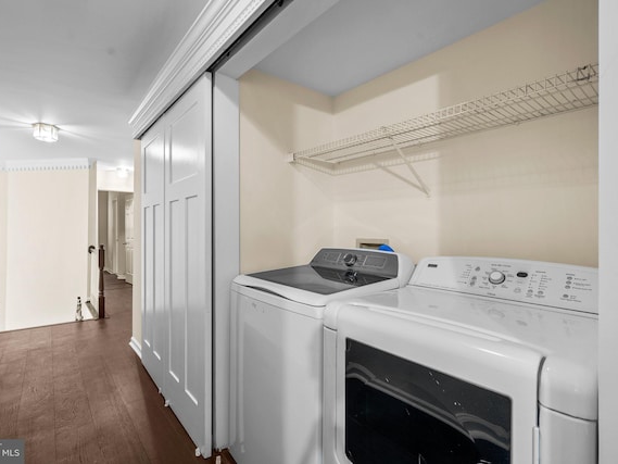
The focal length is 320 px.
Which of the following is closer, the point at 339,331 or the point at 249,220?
the point at 339,331

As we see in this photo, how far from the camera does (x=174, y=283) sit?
199 cm

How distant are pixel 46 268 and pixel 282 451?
5.06 meters

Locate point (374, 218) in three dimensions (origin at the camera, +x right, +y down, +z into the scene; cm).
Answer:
(38, -8, 194)

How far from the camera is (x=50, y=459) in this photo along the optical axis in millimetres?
1571

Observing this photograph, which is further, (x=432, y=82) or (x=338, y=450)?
(x=432, y=82)

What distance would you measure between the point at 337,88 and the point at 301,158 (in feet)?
1.78

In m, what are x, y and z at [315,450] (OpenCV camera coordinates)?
(0.02, 0.75, 1.12)

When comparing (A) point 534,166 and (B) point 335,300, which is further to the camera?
(A) point 534,166

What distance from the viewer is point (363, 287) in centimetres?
130

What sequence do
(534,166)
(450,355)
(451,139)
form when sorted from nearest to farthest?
(450,355) → (534,166) → (451,139)

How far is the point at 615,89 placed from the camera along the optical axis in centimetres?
49

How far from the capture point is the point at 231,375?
1622mm

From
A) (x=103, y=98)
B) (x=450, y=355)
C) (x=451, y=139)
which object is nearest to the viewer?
(x=450, y=355)

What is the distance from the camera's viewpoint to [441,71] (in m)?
1.63

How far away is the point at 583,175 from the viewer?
4.07ft

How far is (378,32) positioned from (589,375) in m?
1.49

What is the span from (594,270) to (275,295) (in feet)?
3.47

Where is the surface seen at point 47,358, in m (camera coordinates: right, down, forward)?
(-2.30, 1.10, 2.74)

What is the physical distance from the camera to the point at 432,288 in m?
1.36

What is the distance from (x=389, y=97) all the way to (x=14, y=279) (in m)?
5.54

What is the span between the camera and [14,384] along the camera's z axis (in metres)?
2.29

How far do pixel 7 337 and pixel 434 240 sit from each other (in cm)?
420
